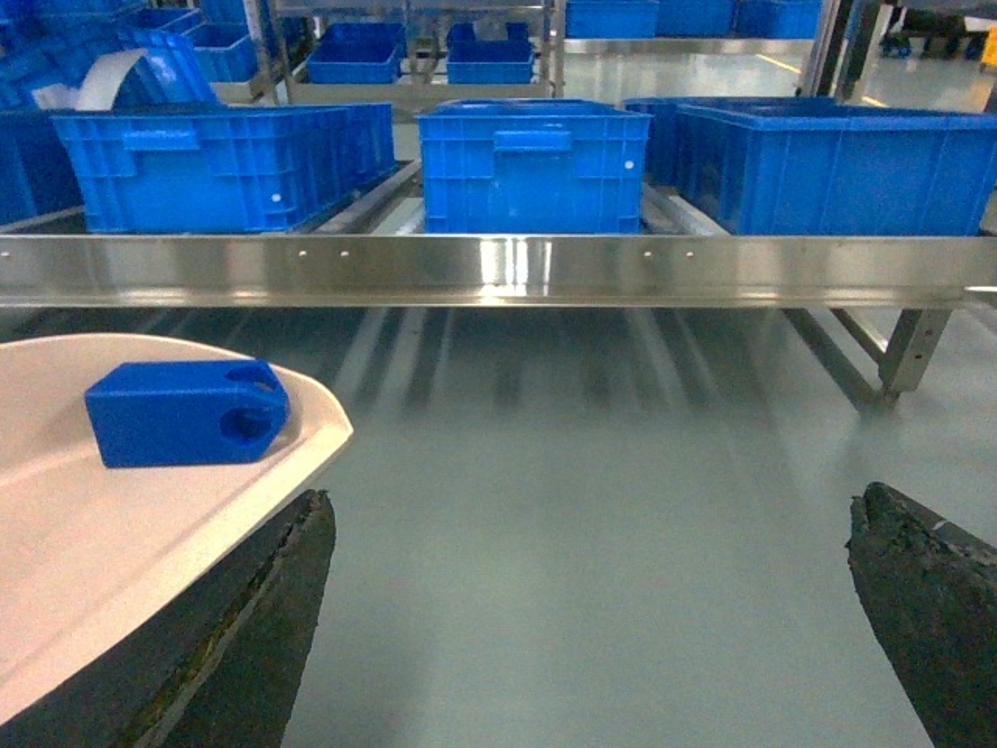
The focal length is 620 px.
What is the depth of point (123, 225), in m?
0.90
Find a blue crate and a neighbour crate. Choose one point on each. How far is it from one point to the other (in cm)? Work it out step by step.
Blue crate: at (521, 164), depth: about 83.4 cm
Neighbour crate: at (181, 170), depth: about 86.3 cm
Difference in the image plane: about 47.6 cm
Depth difference = 86.3 - 83.4 = 2.9 cm
Total distance = sqrt(difference in the image plane^2 + depth difference^2) = sqrt(47.6^2 + 2.9^2) = 47.7 cm
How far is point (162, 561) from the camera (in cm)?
25.4
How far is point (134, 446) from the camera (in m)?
0.32
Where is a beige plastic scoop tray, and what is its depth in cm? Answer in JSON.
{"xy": [102, 544], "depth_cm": 28.6}
